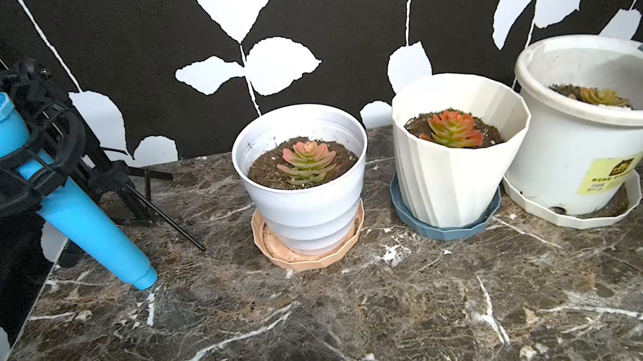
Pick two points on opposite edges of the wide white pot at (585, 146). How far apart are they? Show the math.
Actual size ≈ 16.1 cm
Edges: (520, 54), (636, 164)
Size in the image = √((636 − 520)² + (164 − 54)²) = 160 px
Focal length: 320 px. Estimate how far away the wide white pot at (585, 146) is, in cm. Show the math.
Depth = focal length × actual size / size in the image = 320 × 16.1 / 160 = 32.2 cm
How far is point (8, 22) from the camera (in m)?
0.37
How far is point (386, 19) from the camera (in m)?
0.46
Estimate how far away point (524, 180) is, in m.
0.40
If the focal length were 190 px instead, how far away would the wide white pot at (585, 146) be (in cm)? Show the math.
Depth = focal length × actual size / size in the image = 190 × 16.1 / 160 = 19.1 cm
